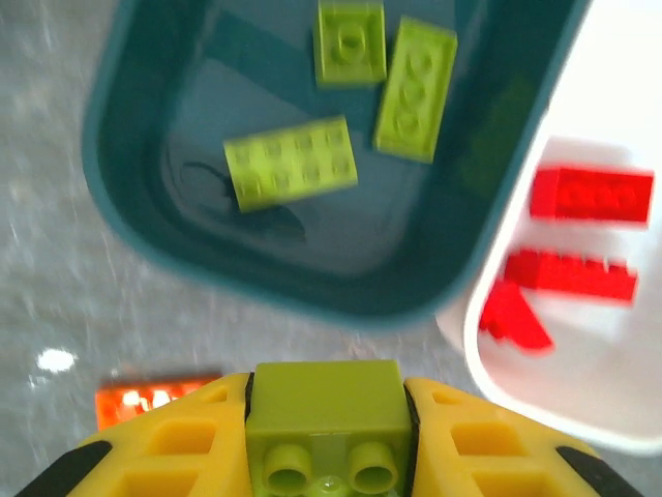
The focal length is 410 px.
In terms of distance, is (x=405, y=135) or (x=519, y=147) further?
(x=405, y=135)

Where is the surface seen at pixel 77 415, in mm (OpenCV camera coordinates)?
(-133, 89, 216)

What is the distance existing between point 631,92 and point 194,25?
10.12 inches

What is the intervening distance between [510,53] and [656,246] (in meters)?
0.167

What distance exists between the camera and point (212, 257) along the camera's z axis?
0.179 meters

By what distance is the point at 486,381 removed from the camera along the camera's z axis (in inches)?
7.23

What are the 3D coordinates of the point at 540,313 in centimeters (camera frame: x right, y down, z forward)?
(13.6, 4.1, 25.7)

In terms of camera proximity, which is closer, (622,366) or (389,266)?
(389,266)

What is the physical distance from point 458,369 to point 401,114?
0.158 meters

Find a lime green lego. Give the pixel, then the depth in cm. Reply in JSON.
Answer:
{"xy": [329, 414], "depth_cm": 7.4}

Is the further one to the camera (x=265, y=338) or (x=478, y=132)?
(x=265, y=338)

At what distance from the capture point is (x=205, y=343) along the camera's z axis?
22.4 centimetres

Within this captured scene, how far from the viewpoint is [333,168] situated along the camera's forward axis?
20.9 centimetres

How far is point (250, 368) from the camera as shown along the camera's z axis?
231 millimetres

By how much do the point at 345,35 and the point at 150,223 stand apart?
124 mm

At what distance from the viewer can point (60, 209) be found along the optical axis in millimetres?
201

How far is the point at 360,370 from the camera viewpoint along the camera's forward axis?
0.086m

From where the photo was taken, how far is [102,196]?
14.3 centimetres
